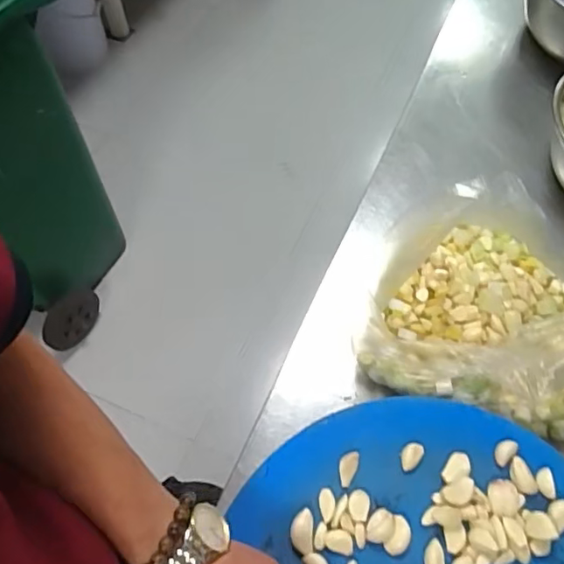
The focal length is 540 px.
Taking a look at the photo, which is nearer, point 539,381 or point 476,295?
point 539,381

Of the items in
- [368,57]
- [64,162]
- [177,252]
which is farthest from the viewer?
[368,57]

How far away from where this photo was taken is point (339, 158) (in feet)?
6.118

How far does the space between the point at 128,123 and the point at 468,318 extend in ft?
5.563

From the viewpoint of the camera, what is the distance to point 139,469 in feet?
1.455

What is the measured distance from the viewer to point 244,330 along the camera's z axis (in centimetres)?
171.8

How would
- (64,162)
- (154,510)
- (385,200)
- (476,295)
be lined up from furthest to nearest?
(64,162) → (385,200) → (476,295) → (154,510)

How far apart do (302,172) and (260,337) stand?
60.9 cm

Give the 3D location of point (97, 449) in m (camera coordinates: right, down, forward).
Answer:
(-0.137, 0.124, 0.429)

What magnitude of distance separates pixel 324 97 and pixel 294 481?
170.7 cm

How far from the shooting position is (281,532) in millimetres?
522

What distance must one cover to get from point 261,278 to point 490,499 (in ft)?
4.467

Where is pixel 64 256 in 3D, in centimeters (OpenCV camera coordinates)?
(-53.5, -6.9, 137.6)

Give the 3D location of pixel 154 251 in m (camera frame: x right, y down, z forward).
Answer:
(-0.431, -0.113, 1.880)

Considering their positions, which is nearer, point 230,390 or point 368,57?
point 230,390

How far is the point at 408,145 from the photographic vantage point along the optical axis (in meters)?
0.819

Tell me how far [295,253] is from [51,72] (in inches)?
36.86

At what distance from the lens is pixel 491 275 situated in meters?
0.631

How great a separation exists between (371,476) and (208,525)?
0.539ft

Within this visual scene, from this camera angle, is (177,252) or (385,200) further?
(177,252)

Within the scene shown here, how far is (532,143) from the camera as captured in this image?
78.5 centimetres

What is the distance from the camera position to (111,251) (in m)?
1.606

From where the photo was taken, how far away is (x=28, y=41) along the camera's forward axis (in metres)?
1.035
